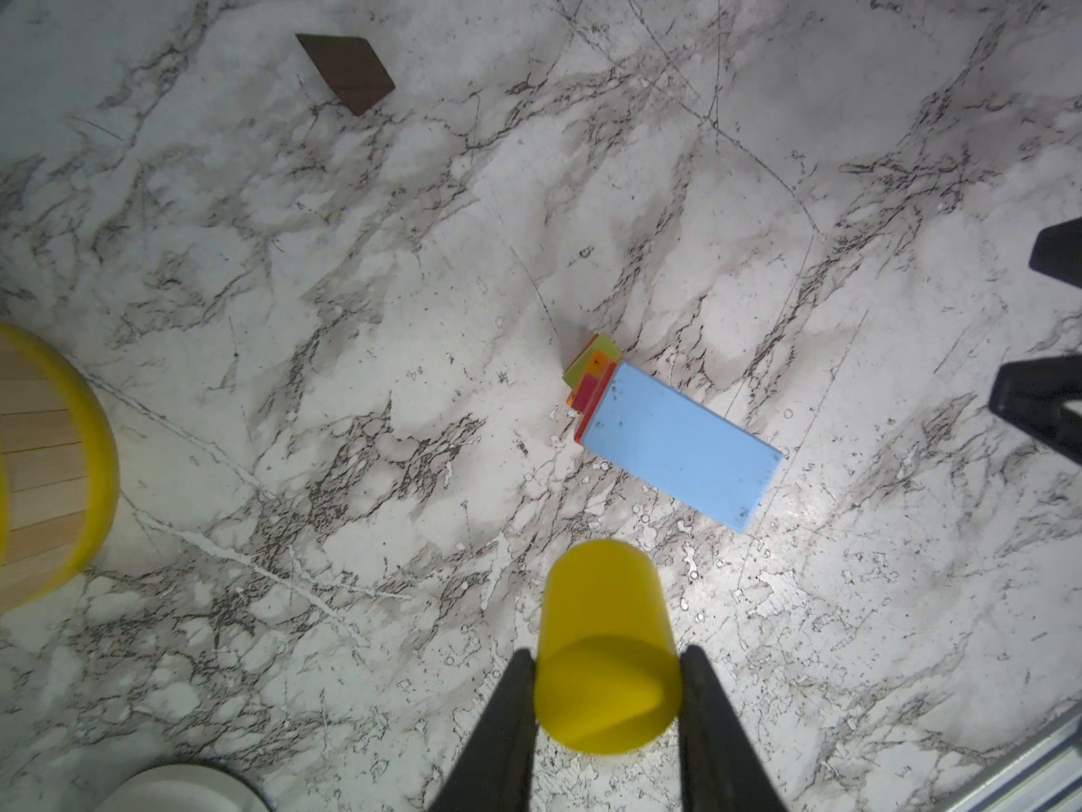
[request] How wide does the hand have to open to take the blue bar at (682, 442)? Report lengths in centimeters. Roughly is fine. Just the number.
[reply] 3
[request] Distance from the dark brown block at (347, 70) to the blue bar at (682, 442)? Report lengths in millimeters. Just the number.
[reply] 254
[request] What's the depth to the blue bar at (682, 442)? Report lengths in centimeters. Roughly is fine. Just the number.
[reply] 14
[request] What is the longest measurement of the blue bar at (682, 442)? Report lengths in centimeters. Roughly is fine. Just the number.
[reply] 6
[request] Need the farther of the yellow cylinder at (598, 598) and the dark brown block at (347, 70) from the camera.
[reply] dark brown block
